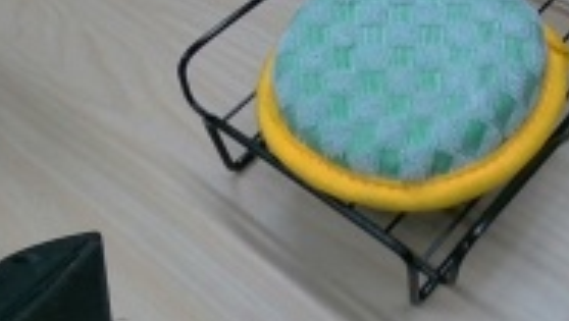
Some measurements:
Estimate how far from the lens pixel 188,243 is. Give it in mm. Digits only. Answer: 297
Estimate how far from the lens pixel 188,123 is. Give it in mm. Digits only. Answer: 337
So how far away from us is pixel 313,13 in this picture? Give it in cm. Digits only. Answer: 27.2
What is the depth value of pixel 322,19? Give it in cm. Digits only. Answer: 26.7
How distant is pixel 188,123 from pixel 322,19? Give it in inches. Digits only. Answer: 4.0
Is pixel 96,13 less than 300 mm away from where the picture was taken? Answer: No
